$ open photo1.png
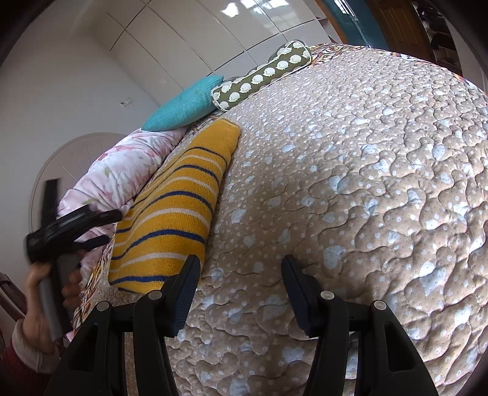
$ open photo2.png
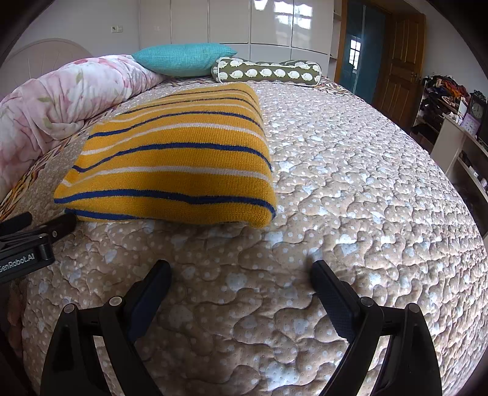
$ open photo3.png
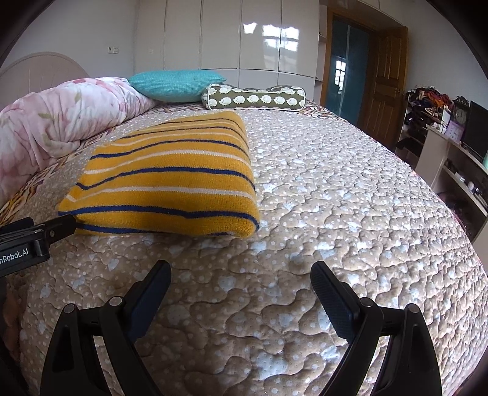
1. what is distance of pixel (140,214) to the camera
Looking through the camera, pixel (140,214) is about 129 mm away.
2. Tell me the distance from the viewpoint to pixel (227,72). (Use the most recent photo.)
From where the picture was taken, pixel (227,72) is about 1617 mm away.
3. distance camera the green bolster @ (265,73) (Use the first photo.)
Seen from the camera, the green bolster @ (265,73) lies at a depth of 515 mm.
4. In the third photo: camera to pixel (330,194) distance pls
Measured from the camera, pixel (330,194) is 210 mm away.
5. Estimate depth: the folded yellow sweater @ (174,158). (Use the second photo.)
Relative to the camera, the folded yellow sweater @ (174,158) sits at a depth of 121 mm.
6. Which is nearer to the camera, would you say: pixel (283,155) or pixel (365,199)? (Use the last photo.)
In the depth comparison of pixel (283,155) and pixel (365,199), the closer one is pixel (365,199).
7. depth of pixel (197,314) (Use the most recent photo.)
Along the camera's viewing axis, pixel (197,314) is 103 mm out.
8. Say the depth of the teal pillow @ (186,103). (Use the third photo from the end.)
From the lens, the teal pillow @ (186,103) is about 663 mm away.
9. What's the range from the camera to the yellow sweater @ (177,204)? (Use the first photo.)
From the lens, the yellow sweater @ (177,204) is about 172 mm away.
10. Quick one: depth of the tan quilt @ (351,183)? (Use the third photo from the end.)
Along the camera's viewing axis, the tan quilt @ (351,183) is 123 mm out.
